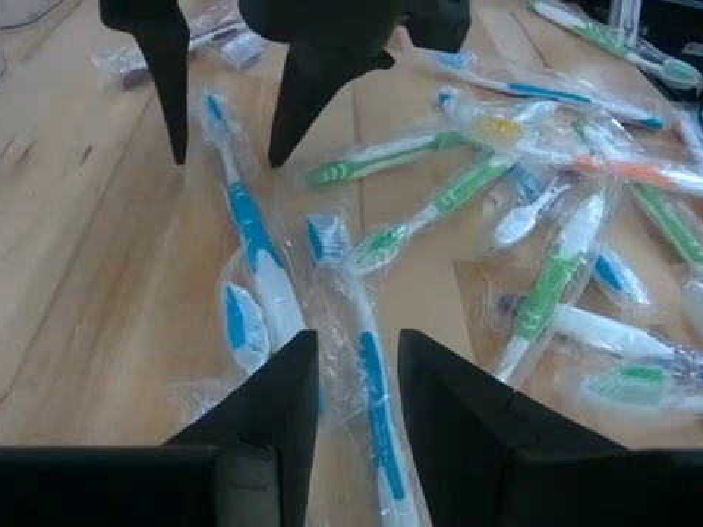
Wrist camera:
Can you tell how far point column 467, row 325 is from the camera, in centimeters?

Looks like 20.2 centimeters.

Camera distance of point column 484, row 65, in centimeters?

Depth: 38.9 centimeters.

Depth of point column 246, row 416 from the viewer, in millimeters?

I'd say 63 millimeters.

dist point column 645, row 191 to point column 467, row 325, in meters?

Straight line: 0.157 meters.

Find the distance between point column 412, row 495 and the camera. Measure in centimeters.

That's 14.8 centimeters.

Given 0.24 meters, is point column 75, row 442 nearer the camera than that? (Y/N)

Y.

